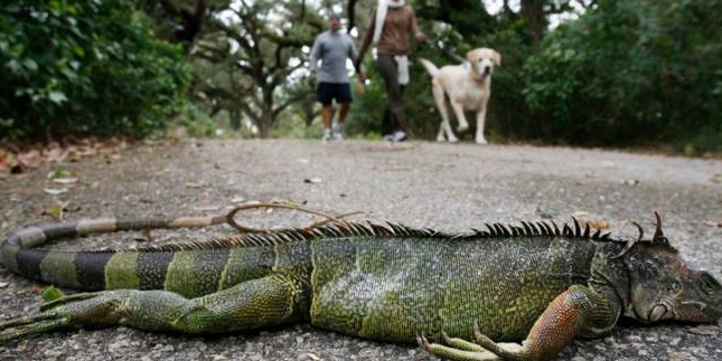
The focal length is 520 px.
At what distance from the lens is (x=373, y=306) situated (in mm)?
1825

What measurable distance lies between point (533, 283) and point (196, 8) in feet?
42.8

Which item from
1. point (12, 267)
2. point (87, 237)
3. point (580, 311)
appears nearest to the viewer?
point (580, 311)

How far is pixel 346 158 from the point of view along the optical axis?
6807 mm

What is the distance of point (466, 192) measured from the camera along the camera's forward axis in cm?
458

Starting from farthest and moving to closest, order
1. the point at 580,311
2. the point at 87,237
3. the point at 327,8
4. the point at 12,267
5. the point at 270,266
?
the point at 327,8 > the point at 87,237 > the point at 12,267 > the point at 270,266 > the point at 580,311

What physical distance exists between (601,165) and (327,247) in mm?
5813

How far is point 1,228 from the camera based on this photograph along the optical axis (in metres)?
3.16

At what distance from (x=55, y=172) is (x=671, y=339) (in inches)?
189

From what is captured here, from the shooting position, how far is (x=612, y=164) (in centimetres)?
693

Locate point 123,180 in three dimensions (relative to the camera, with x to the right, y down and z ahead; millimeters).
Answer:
(-2172, 0, 4715)

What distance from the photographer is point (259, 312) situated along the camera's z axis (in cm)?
184

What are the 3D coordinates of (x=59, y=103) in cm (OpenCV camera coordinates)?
(-315, -81, 538)

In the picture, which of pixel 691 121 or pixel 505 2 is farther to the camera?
pixel 505 2

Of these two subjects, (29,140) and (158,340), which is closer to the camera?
(158,340)

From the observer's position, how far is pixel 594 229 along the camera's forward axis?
3.34 m

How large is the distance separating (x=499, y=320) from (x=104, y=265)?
157 centimetres

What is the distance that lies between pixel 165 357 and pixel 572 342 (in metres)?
1.38

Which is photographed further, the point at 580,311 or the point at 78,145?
the point at 78,145

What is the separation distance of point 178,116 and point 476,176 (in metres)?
7.19

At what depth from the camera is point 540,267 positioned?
5.96ft

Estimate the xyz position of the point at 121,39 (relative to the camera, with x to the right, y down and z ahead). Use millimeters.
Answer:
(-3376, -1988, 7263)

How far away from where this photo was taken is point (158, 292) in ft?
6.30
